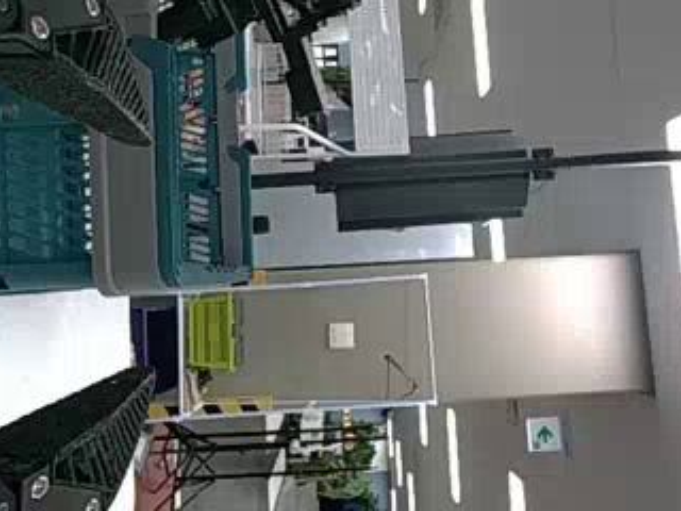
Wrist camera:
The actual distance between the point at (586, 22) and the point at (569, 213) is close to 3.8 ft.
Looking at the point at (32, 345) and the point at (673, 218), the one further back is the point at (673, 218).
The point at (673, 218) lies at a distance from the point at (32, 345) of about 8.1 ft.
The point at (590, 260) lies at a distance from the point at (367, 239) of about 3.7 ft.
